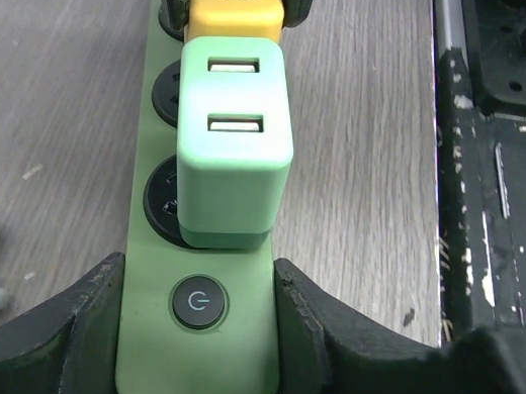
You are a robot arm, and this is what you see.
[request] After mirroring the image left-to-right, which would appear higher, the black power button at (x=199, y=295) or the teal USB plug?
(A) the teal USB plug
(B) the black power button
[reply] A
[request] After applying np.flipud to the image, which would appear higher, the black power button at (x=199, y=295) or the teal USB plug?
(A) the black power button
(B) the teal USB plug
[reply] A
